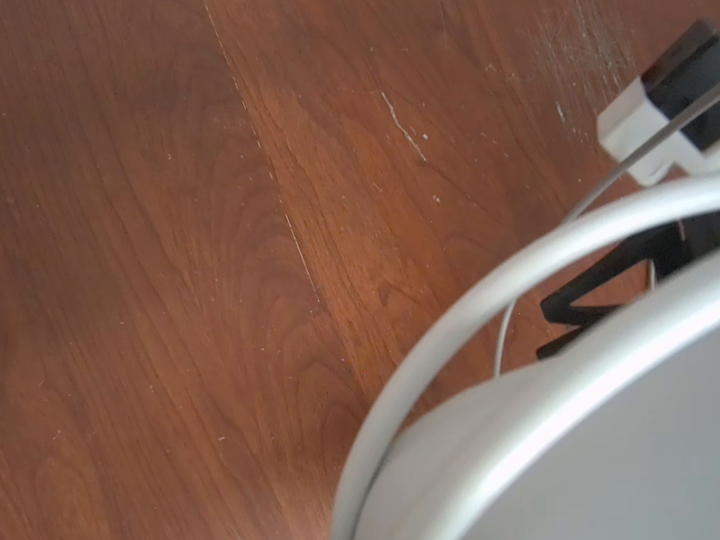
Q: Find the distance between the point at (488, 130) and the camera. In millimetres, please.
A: 336 mm
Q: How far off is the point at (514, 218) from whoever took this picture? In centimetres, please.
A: 32.5 cm
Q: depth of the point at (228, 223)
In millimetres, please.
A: 252 mm
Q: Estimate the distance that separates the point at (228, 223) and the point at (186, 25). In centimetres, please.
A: 11.6 cm
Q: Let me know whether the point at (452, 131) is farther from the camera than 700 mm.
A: nope
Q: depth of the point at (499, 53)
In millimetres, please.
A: 359 mm
